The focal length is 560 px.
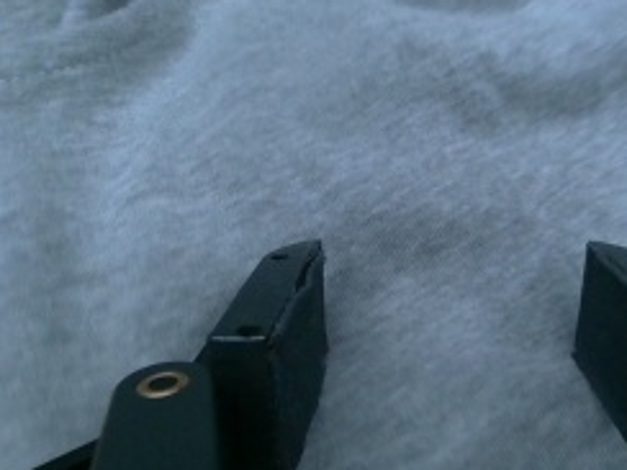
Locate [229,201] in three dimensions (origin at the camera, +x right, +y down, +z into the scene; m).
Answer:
(-0.015, -0.006, 0.109)

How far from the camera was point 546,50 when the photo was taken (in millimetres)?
129

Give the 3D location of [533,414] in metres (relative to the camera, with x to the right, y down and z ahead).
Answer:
(0.035, 0.029, 0.085)

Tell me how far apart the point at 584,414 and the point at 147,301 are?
7.6cm

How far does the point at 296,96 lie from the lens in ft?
0.394

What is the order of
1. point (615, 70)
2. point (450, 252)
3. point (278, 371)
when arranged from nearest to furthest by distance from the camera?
point (278, 371), point (450, 252), point (615, 70)

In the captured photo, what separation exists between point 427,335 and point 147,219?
56mm

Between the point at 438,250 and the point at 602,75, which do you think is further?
the point at 602,75

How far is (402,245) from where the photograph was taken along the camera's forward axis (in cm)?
9.9

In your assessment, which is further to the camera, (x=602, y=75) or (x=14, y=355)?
(x=602, y=75)

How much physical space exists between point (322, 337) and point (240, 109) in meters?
0.054

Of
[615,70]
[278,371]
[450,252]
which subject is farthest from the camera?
[615,70]

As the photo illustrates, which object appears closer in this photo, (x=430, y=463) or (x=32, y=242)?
(x=430, y=463)

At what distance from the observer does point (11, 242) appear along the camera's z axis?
0.354 ft

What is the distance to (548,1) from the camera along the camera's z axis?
5.34 inches

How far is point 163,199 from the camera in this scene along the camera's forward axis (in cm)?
11.1

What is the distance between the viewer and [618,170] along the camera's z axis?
4.00 inches

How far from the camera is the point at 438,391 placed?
89mm

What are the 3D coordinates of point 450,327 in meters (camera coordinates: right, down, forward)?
(0.024, 0.016, 0.093)

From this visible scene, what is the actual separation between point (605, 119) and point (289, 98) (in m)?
0.073

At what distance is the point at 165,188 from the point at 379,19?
0.068 meters

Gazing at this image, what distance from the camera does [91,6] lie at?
14.3 centimetres

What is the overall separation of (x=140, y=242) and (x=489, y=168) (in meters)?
0.067
